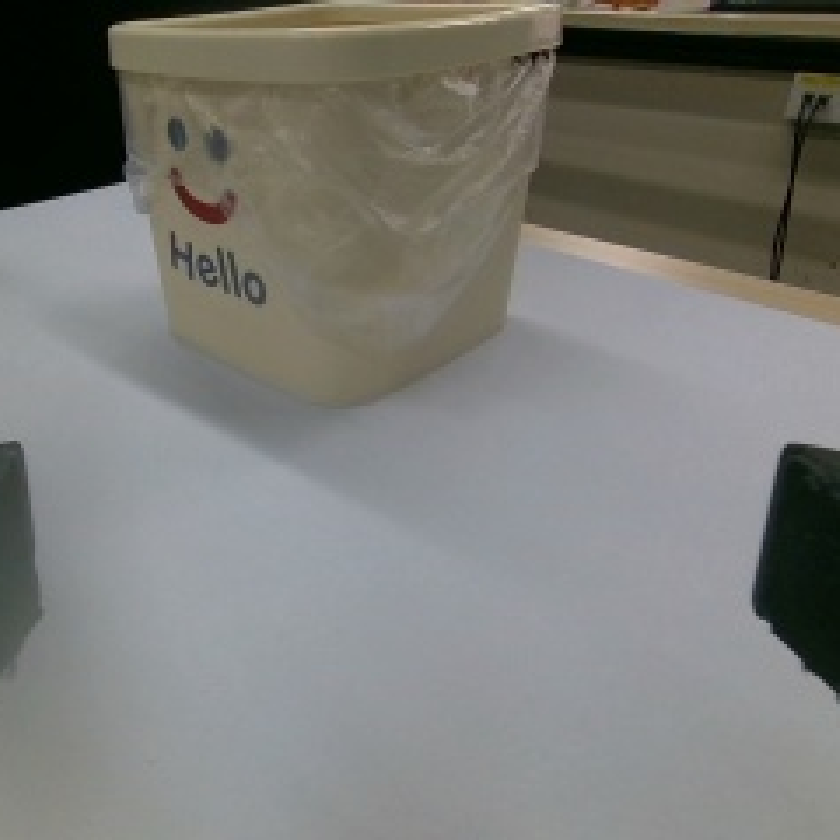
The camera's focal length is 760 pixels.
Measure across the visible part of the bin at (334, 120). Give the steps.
True span ~ 17.9 cm
Edges: (138, 203), (523, 203)
Span in pixels = 523 - 138 = 385 px
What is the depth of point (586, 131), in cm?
162.7
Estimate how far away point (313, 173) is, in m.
0.274
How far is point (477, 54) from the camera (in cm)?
28.6
